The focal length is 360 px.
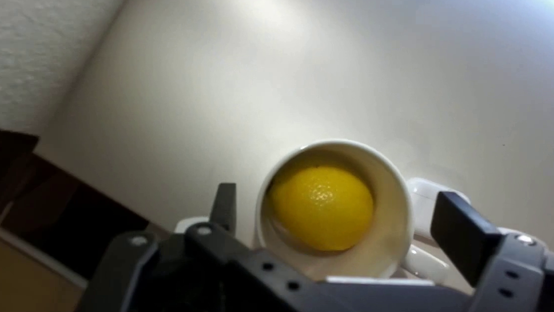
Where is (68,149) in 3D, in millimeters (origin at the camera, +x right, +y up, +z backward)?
(-171, 6, -297)

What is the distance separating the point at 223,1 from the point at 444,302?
285 millimetres

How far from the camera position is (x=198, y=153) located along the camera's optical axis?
29.8cm

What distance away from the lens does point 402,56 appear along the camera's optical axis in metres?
0.305

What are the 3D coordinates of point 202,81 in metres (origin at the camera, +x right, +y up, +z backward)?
(-0.062, 0.062, -0.302)

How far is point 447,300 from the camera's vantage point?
0.301 feet

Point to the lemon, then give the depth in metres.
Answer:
(323, 208), 0.226 metres

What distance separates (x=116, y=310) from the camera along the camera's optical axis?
0.080 meters

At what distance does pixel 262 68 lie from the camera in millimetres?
303

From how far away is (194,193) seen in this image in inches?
11.69

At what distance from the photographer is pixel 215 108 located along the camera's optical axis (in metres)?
0.301

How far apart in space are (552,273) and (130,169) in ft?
0.907

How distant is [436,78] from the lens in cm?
30.4

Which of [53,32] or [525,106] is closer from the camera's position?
[53,32]

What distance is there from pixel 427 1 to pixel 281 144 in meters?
0.171

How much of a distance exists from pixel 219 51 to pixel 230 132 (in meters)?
0.068

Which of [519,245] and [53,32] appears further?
[53,32]
